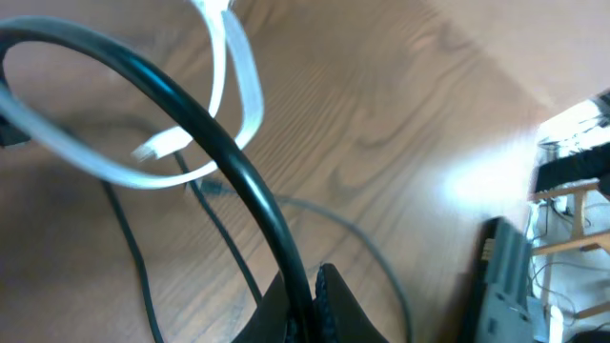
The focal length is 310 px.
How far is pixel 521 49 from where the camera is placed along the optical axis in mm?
561

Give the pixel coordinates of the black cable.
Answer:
(219, 143)

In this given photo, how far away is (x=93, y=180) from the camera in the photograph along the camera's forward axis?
24.7cm

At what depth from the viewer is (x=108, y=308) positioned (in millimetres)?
217

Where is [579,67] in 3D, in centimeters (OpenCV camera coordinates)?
(47.5, -18.2, 53.5)

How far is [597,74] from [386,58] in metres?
0.384

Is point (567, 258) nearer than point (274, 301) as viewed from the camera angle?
No

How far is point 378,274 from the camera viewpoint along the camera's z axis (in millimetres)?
313

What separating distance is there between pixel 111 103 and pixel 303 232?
0.212 metres

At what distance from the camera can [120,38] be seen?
308 millimetres

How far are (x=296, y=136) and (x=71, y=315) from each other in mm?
243

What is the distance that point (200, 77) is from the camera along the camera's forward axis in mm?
326

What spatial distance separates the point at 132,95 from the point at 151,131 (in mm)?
41

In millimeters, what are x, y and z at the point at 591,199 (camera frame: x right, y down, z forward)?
(1536, 152, 1655)

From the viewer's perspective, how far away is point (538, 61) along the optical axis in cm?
56.0

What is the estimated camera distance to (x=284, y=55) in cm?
38.7

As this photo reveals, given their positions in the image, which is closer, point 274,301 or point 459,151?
point 274,301
